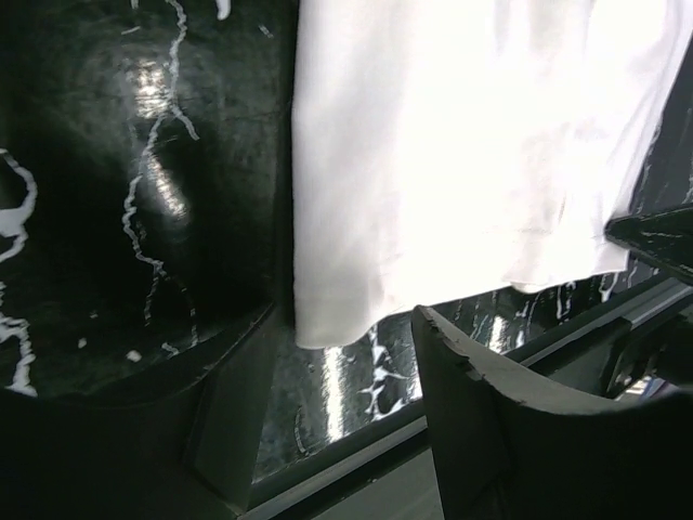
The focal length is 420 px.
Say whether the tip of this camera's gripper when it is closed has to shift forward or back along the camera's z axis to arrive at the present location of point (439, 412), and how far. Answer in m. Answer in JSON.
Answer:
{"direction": "back", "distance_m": 0.037}

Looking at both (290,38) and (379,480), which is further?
(379,480)

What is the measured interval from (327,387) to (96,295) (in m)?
0.10

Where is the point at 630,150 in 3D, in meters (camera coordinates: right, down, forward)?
(0.162, -0.065, 0.239)

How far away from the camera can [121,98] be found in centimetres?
10.4

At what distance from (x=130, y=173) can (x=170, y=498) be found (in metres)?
0.08

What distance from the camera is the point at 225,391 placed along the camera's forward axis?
0.303 feet

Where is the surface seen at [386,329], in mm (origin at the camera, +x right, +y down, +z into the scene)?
(17, 30, 192)

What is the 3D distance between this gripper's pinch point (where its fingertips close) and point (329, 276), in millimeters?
16

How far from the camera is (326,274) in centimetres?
15.1

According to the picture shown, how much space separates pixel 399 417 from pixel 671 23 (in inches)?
9.69

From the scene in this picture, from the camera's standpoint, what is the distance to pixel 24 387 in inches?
4.54

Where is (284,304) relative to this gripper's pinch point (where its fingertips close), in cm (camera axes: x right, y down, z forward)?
(-2.1, -0.4, 0.6)

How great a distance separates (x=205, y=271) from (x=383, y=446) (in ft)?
0.51

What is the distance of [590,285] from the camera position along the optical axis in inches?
11.79

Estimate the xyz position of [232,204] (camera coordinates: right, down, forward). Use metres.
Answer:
(-0.036, -0.018, 0.130)

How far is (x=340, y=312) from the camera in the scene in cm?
16.0

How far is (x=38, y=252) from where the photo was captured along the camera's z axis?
10.6 cm

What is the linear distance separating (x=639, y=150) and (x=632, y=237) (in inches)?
2.11

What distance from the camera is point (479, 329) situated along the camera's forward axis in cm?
23.6

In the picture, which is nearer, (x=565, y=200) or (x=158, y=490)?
(x=158, y=490)

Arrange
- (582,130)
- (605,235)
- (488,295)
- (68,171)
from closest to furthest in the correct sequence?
1. (68,171)
2. (582,130)
3. (488,295)
4. (605,235)

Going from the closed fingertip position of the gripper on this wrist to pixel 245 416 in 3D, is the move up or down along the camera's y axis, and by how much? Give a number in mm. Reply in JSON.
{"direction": "down", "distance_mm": 20}

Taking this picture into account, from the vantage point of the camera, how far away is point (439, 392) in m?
0.11

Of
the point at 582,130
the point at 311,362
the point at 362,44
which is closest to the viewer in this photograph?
the point at 362,44

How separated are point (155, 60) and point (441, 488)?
132mm

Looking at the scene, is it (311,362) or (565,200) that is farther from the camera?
(565,200)
